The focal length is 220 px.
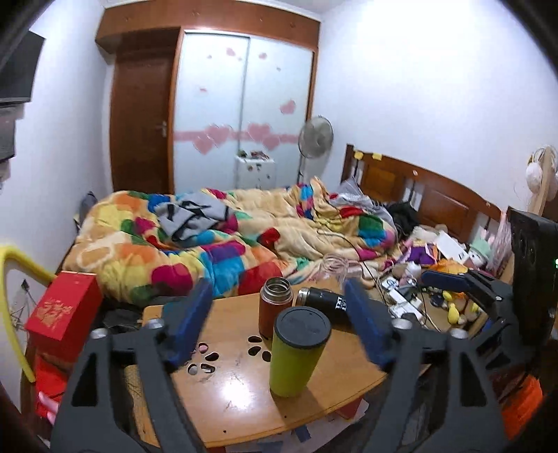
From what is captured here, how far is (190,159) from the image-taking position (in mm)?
2023

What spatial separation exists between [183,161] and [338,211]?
1721 millimetres

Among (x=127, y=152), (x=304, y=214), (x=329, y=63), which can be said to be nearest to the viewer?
(x=304, y=214)

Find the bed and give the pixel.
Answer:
[227, 244]

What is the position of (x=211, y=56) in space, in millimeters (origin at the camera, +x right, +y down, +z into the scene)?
(-689, -1709, 1590)

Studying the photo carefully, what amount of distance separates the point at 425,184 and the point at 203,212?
131.8cm

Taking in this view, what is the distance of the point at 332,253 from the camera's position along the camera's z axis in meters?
0.875

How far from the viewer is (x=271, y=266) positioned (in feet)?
2.423

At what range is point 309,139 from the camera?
185.0cm

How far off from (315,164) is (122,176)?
2.470 metres

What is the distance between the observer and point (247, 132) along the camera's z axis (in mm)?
2132

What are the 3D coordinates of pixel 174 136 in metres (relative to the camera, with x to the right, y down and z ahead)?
(-1.054, -0.902, 1.851)

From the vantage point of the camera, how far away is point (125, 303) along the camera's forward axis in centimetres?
51.0

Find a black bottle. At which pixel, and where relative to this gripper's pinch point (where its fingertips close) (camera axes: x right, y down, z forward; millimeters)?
[322, 301], offset (92, 127, 299)

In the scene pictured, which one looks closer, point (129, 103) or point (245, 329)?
point (245, 329)

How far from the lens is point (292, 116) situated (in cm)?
222.1

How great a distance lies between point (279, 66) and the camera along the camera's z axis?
1881 mm

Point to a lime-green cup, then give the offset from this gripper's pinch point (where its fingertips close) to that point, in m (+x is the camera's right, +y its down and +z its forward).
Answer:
[295, 355], offset (0.018, 0.106, 0.070)

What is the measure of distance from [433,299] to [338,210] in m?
0.639

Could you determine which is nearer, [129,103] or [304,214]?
[304,214]

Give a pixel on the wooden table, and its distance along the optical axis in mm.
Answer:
(241, 390), 276 mm
